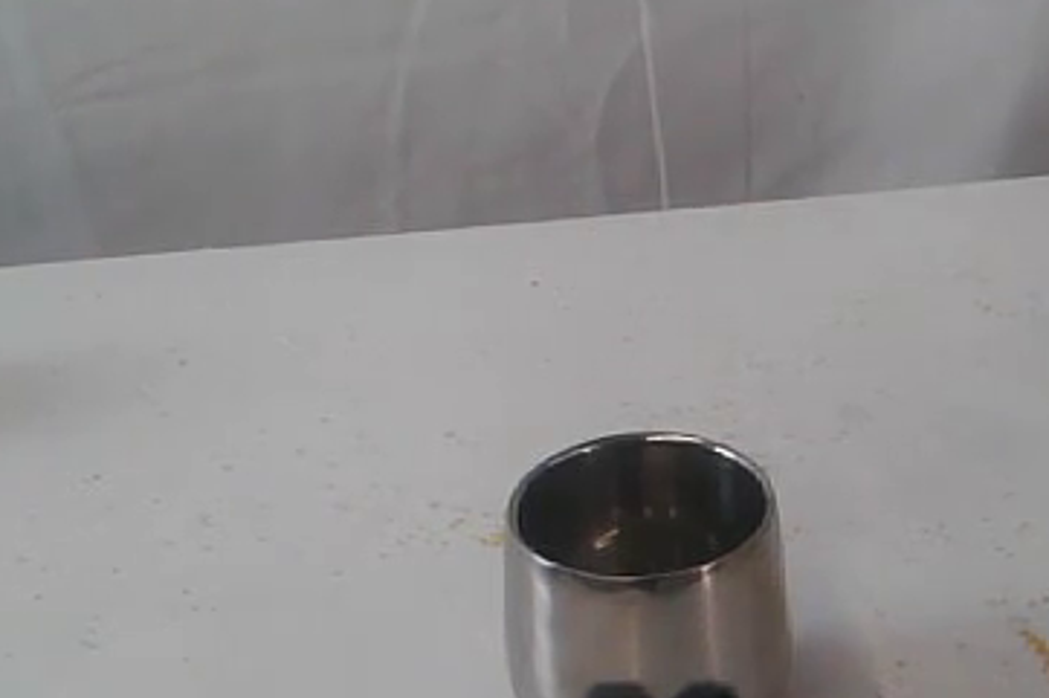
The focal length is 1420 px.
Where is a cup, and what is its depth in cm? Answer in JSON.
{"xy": [647, 586], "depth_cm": 32.7}
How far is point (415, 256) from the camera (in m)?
0.708
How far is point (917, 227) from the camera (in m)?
0.681
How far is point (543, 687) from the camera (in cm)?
34.6
